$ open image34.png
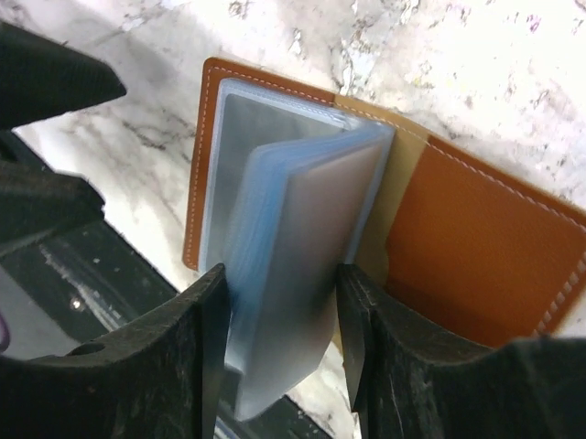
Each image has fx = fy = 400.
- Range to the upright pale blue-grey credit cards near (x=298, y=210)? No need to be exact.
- About 113 millimetres
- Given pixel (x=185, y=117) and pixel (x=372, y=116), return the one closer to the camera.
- Pixel (x=372, y=116)
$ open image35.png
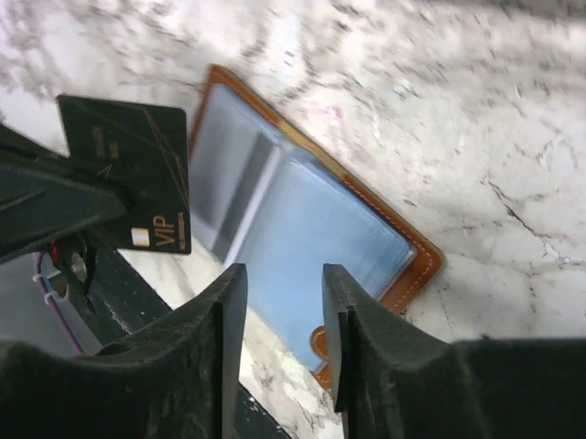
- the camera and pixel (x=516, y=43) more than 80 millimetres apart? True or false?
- True
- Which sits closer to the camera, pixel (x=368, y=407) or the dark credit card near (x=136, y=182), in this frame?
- Pixel (x=368, y=407)
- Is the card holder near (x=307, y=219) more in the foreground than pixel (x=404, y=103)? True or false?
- False
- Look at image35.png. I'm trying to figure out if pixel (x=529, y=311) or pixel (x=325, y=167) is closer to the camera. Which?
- Pixel (x=529, y=311)
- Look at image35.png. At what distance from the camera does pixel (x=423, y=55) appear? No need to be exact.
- About 148 millimetres
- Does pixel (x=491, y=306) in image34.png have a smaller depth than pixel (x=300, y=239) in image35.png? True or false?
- True
